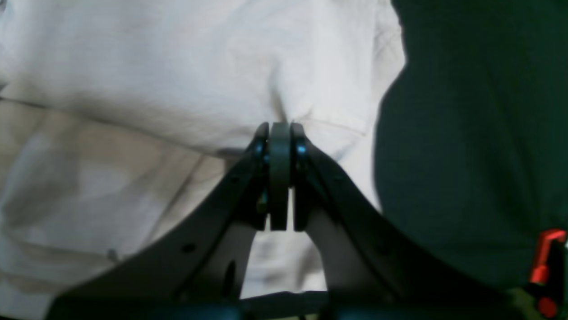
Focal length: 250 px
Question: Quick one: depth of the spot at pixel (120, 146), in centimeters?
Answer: The depth is 15 cm.

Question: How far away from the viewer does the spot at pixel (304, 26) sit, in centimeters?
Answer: Estimated at 15 cm.

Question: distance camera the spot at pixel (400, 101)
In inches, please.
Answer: Its depth is about 7 in.

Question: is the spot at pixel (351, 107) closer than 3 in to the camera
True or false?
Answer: False.

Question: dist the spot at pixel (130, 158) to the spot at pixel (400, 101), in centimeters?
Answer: 18 cm or so.

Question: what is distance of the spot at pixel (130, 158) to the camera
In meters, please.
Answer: I'd say 0.15 m.

